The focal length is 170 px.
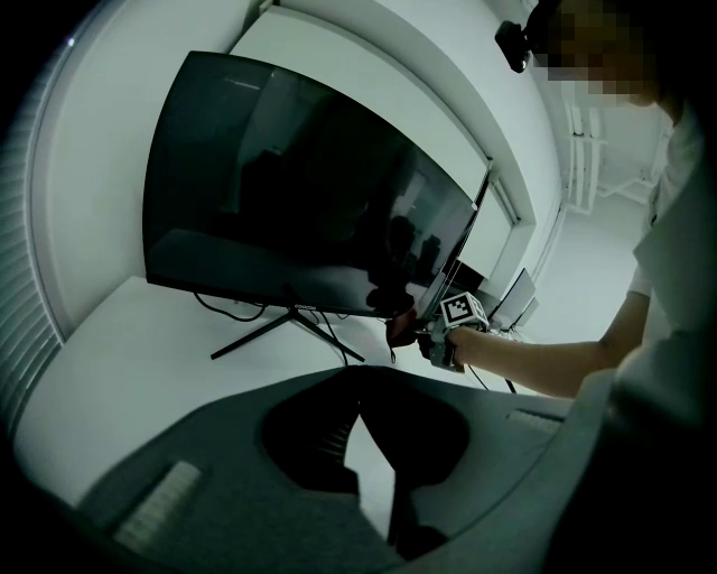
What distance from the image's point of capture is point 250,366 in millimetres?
264

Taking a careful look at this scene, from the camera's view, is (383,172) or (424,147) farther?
(424,147)

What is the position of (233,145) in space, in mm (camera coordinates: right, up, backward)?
(-161, 179, -151)

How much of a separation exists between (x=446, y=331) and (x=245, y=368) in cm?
39.1

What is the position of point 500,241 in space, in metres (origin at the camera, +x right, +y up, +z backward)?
(1.212, 0.363, -1.177)

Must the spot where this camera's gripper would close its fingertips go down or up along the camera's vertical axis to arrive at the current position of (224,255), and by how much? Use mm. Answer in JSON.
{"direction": "up", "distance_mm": 98}

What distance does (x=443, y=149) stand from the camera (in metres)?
0.60

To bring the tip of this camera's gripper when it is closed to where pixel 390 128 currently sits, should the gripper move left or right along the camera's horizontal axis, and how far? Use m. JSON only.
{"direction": "right", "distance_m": 0.042}

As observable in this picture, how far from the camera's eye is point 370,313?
406 millimetres

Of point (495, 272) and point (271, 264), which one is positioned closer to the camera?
point (271, 264)

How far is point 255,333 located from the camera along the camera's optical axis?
0.32 m

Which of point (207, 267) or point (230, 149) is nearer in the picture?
point (230, 149)

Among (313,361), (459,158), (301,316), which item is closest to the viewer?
(313,361)

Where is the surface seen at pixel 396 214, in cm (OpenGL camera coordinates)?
(6.9, 12.7, -29.3)

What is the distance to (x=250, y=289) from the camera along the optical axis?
0.873 feet

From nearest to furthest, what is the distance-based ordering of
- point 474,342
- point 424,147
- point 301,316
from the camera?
point 474,342 < point 301,316 < point 424,147

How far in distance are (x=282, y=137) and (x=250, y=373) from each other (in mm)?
375

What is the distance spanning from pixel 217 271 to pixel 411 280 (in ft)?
1.30

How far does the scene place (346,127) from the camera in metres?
0.19

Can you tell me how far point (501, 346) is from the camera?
24.0cm

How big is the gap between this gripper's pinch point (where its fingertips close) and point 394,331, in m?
0.31

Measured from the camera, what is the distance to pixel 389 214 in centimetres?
28.8

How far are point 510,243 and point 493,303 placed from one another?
2.317ft

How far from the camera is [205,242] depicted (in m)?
0.20

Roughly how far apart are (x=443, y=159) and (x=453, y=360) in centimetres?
81.8

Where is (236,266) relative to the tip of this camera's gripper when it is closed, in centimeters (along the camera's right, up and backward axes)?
(-20.2, 8.2, -12.7)

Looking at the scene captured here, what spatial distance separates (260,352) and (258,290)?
12.9 centimetres
